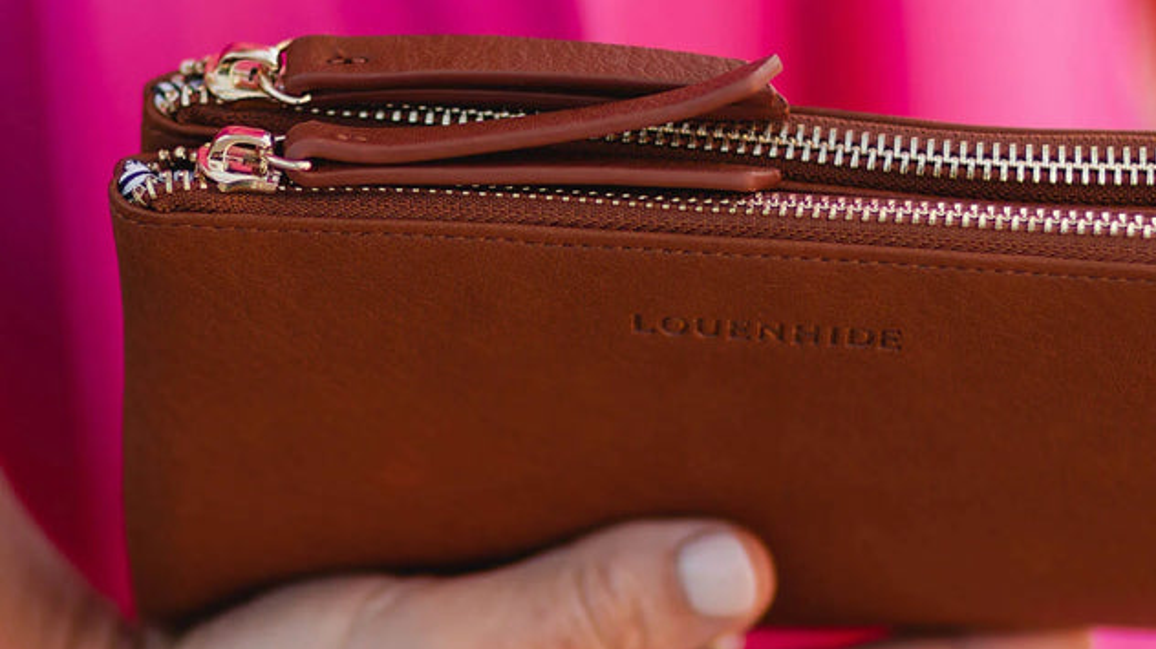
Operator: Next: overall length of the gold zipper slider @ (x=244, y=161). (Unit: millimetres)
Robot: approx. 17 millimetres
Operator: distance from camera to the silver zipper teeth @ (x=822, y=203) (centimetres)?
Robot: approx. 39.5 centimetres
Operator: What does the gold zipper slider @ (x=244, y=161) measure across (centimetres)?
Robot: approx. 1.0 centimetres
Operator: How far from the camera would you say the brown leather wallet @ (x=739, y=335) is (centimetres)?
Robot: approx. 39.9 centimetres
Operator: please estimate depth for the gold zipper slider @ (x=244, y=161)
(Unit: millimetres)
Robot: approx. 387 millimetres
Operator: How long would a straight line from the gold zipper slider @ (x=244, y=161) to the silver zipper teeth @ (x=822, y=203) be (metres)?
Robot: approx. 0.088 metres
